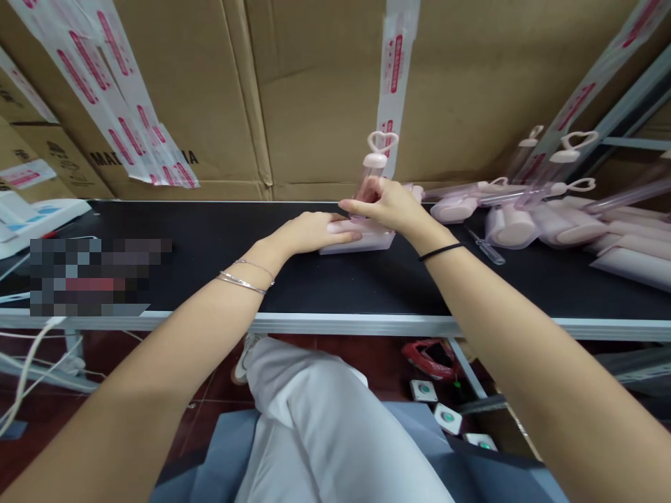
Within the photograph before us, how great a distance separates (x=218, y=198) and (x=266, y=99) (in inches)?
10.73

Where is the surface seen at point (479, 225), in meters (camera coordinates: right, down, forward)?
(0.267, -0.065, 0.455)

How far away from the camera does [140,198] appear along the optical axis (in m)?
0.481

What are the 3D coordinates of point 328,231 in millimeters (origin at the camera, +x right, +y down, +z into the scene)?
(-12, -35, 292)

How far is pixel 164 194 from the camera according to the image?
478 millimetres

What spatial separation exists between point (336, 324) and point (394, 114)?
477 mm

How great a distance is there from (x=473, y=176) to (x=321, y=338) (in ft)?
3.005

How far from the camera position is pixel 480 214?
47.0cm

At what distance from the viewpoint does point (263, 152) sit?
0.439 metres

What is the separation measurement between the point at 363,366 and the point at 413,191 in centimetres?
85.0

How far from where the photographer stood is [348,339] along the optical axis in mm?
973

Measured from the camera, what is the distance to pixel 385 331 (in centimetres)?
24.4

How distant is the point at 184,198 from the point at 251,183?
0.173m

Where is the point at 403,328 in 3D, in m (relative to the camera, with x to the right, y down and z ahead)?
(0.069, 0.108, 0.245)

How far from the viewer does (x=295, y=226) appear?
10.72 inches

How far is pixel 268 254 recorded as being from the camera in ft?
0.774

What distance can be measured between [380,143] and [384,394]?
1.034m

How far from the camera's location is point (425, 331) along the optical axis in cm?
24.9
